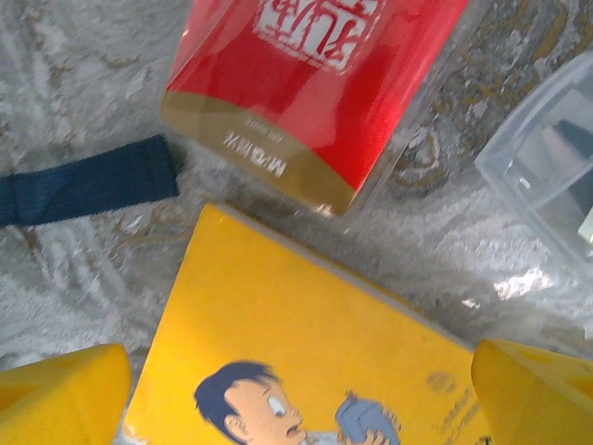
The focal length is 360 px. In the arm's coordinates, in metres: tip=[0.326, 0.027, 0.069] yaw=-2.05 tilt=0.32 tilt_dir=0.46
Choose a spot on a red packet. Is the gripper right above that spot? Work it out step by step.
Red packet: at (315, 83)
Going straight down, the gripper lands at: (328, 294)
Gap right in the image ≈ -0.004 m
Gap up in the image ≈ 0.071 m
Image right, in the arm's axes = (cos(yaw), sin(yaw)) = (cos(-2.05), sin(-2.05)) = (-0.461, -0.887)
Image up, in the arm's axes = (-sin(yaw), cos(yaw)) = (0.887, -0.461)
Move = gap right · image right + gap up · image up = -0.004 · (-0.461, -0.887) + 0.071 · (0.887, -0.461) = (0.065, -0.029) m
Goal = tip + move = (0.326, 0.027) + (0.065, -0.029) = (0.391, -0.002) m
Distance to move = √(0.065² + (-0.029)²) = 0.071 m
Lined up (within 0.02 m)? 0.071 ≥ 0.02, so no
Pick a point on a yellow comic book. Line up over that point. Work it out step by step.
Yellow comic book: at (306, 352)
Going straight down, the gripper lands at: (328, 294)
Gap right in the image ≈ -0.009 m
Gap up in the image ≈ -0.027 m
Image right, in the arm's axes = (cos(yaw), sin(yaw)) = (cos(-2.05), sin(-2.05)) = (-0.461, -0.887)
Image up, in the arm's axes = (-sin(yaw), cos(yaw)) = (0.887, -0.461)
Move = gap right · image right + gap up · image up = -0.009 · (-0.461, -0.887) + (-0.027) · (0.887, -0.461) = (-0.020, 0.020) m
Goal = tip + move = (0.326, 0.027) + (-0.020, 0.020) = (0.306, 0.047) m
Distance to move = √((-0.020)² + 0.020²) = 0.028 m
Lined up already (within 0.02 m)? 0.028 ≥ 0.02, so no
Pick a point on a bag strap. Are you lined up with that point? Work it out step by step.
Bag strap: at (84, 185)
Going straight down, the gripper lands at: (328, 294)
Gap right in the image ≈ -0.100 m
Gap up in the image ≈ 0.037 m
Image right, in the arm's axes = (cos(yaw), sin(yaw)) = (cos(-2.05), sin(-2.05)) = (-0.461, -0.887)
Image up, in the arm's axes = (-sin(yaw), cos(yaw)) = (0.887, -0.461)
Move = gap right · image right + gap up · image up = -0.100 · (-0.461, -0.887) + 0.037 · (0.887, -0.461) = (0.079, 0.072) m
Goal = tip + move = (0.326, 0.027) + (0.079, 0.072) = (0.405, 0.099) m
Distance to move = √(0.079² + 0.072²) = 0.107 m
Lined up (within 0.02 m)? 0.107 ≥ 0.02, so no
